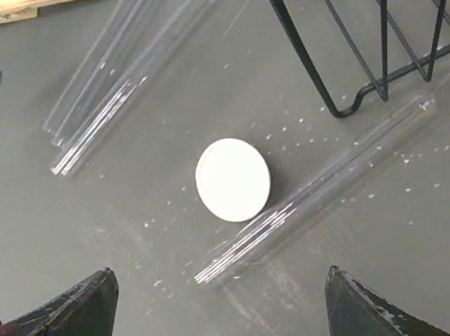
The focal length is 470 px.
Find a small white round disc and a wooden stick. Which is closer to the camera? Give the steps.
Small white round disc: pixel (231, 172), depth: about 29.8 cm
Wooden stick: pixel (19, 5), depth: about 39.1 cm
Compare the depths: 29.8 < 39.1
Answer: small white round disc
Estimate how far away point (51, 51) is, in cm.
38.9
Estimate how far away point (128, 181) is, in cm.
34.0
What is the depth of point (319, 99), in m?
0.31
